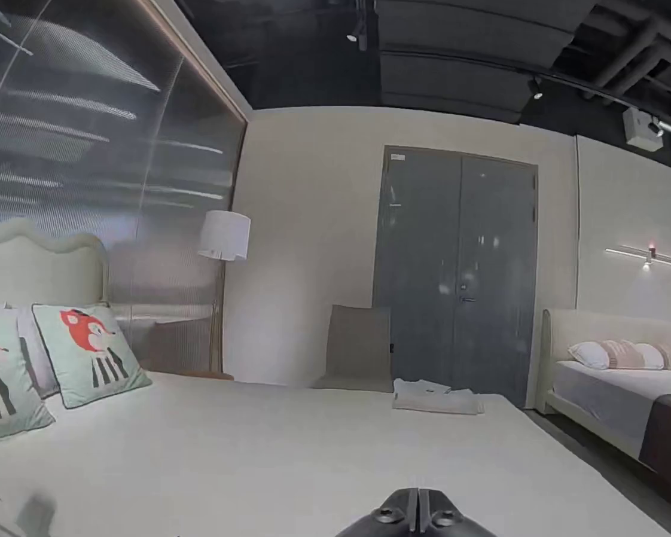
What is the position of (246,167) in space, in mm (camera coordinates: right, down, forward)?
(-889, -984, 3241)

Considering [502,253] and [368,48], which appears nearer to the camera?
[368,48]

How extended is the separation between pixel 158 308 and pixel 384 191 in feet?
6.681

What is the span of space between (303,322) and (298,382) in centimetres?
52.4

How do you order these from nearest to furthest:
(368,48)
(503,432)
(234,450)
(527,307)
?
(234,450)
(503,432)
(368,48)
(527,307)

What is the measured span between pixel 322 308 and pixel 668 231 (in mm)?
3745

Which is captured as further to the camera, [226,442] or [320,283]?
[320,283]

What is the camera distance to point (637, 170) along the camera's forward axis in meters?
2.606

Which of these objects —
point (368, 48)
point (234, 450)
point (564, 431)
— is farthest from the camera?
point (368, 48)

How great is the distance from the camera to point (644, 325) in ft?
7.283

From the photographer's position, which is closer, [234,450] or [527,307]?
[234,450]

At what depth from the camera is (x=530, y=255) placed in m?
2.726

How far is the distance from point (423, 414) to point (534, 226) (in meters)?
2.512

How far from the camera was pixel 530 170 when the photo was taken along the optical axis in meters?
2.826

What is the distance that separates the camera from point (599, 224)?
102.69 inches

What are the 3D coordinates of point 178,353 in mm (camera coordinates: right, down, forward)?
(-1208, 566, 2391)

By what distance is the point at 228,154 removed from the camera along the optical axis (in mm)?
3095

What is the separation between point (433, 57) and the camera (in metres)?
2.310

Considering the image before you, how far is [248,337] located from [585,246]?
3220 mm

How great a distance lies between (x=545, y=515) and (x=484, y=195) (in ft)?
9.505

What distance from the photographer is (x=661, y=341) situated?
6.892 ft

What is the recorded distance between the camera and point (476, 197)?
2871mm

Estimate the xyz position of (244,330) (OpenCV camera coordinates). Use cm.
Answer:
(-82.4, 51.9, 297.5)
